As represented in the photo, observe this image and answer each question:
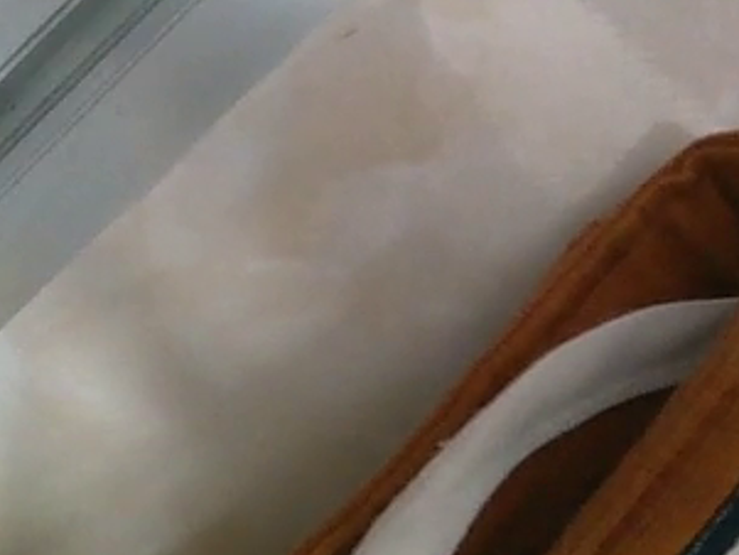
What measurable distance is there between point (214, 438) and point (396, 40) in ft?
0.141

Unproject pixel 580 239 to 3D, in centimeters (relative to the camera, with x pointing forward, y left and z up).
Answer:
(9.8, -2.2, 0.4)

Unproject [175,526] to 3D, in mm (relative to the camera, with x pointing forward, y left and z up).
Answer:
(100, 19, -24)

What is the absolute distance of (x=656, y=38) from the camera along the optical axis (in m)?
0.095

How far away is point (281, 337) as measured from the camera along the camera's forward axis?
0.319 feet

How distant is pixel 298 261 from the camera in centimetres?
9.6

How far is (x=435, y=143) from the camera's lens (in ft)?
0.311

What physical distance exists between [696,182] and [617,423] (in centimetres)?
2.5

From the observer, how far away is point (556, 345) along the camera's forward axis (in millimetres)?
96

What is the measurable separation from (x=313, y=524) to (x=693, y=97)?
5.8 cm

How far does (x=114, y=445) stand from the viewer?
0.098 metres

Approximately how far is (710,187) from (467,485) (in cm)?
3.8

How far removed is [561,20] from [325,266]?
0.034 meters

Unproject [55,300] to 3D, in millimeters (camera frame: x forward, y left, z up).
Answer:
(95, 30, -2)

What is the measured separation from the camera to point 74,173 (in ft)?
0.318

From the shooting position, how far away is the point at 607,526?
8.8cm

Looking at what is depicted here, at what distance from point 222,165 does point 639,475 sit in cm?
4.8

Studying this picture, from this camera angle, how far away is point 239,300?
0.316 feet
